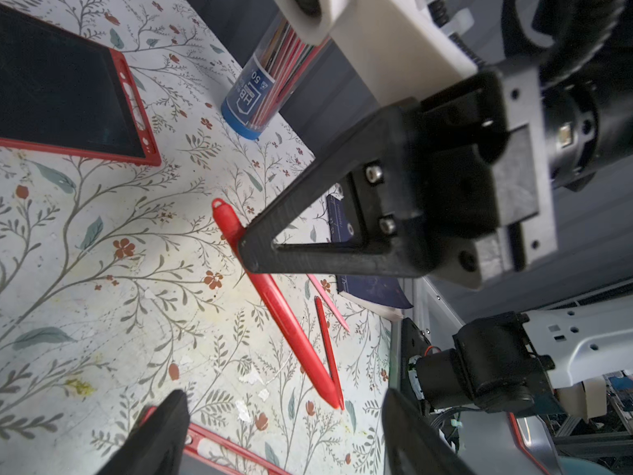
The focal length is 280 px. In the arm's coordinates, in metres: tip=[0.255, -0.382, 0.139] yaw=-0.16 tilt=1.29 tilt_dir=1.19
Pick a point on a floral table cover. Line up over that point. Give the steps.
Floral table cover: pixel (74, 300)
Going straight down, the gripper lands at: (157, 450)
Gap right in the picture ~ -0.075 m
Gap up in the picture ~ 0.066 m
Picture right, in the arm's axes = (cos(yaw), sin(yaw)) = (cos(-0.16), sin(-0.16)) = (0.987, -0.159)
Picture up, in the arm's axes = (-sin(yaw), cos(yaw)) = (0.159, 0.987)
Move = gap right * picture right + gap up * picture up = -0.075 * (0.987, -0.159) + 0.066 * (0.159, 0.987) = (-0.064, 0.077) m
Goal = tip + move = (0.255, -0.382) + (-0.064, 0.077) = (0.191, -0.305) m
Length of the move = sqrt((-0.064)**2 + 0.077**2) = 0.100 m
Lined up before the move (within 0.02 m)? 0.100 >= 0.02, so no
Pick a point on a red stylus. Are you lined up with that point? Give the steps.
Red stylus: pixel (224, 216)
Going straight down, the gripper lands at: (157, 450)
Gap right in the picture ~ -0.037 m (measured parallel to the ground, though from here the point appears right of the landing spot)
Gap up in the picture ~ 0.059 m
Picture right, in the arm's axes = (cos(yaw), sin(yaw)) = (cos(-0.16), sin(-0.16)) = (0.987, -0.159)
Picture up, in the arm's axes = (-sin(yaw), cos(yaw)) = (0.159, 0.987)
Move = gap right * picture right + gap up * picture up = -0.037 * (0.987, -0.159) + 0.059 * (0.159, 0.987) = (-0.027, 0.064) m
Goal = tip + move = (0.255, -0.382) + (-0.027, 0.064) = (0.228, -0.318) m
Length of the move = sqrt((-0.027)**2 + 0.064**2) = 0.069 m
Lined up (within 0.02 m)? 0.069 >= 0.02, so no
